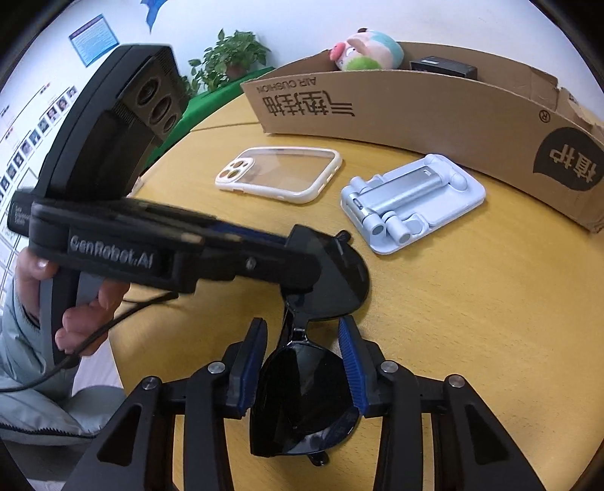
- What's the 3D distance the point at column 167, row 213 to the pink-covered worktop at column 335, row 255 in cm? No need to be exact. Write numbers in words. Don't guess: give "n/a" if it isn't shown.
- n/a
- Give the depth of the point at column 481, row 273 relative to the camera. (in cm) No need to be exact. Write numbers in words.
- Twelve centimetres
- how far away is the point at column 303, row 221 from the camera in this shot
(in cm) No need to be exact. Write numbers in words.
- Nineteen centimetres
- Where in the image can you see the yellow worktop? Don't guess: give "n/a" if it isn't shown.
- column 471, row 321
